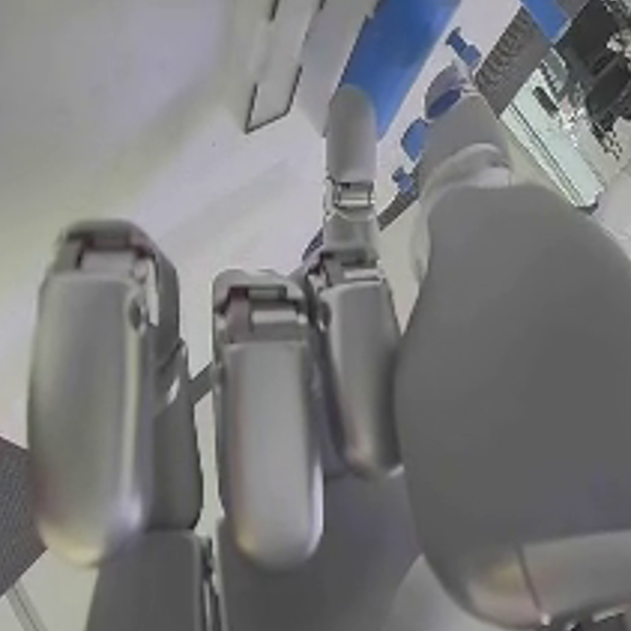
Prompt: how far away is the surface at 276,100 from the camera in this shot
(Unit: millimeters) Leave out the unit.
Response: 129

Prompt: Distance from camera to the surface at 629,67: does it exceed 2000 millimeters?
Response: No

Prompt: For this image, is the camera closer to the surface at 411,10 or not, when compared with the surface at 584,82?
Response: Yes

Prompt: Which is closer to the camera if you compare the surface at 479,16 and the surface at 225,159?
Response: surface at 225,159

Prompt: Let me know whether the surface at 225,46 is farther from the camera than 60 millimeters.
Response: Yes

Prompt: Judging from the image, how far is the surface at 225,46 from the surface at 225,159? (Unit: millimeters) Leave out the unit.
Response: 49

